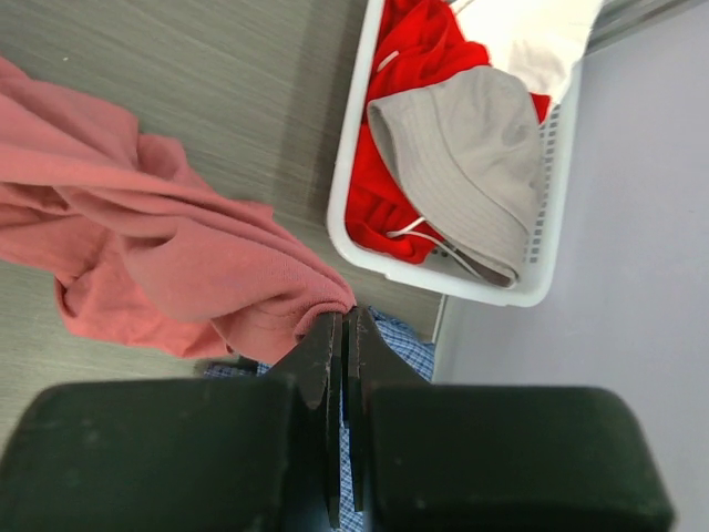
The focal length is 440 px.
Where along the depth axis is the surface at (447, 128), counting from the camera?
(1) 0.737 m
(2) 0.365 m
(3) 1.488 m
2
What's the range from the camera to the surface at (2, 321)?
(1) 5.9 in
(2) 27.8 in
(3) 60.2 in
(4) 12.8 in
4
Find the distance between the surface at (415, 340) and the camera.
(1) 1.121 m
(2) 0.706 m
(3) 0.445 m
3
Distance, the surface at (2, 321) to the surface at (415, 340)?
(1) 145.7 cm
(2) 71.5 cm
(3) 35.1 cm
3
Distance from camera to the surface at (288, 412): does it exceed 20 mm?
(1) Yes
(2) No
1
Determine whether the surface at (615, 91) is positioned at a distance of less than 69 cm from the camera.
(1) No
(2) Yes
2
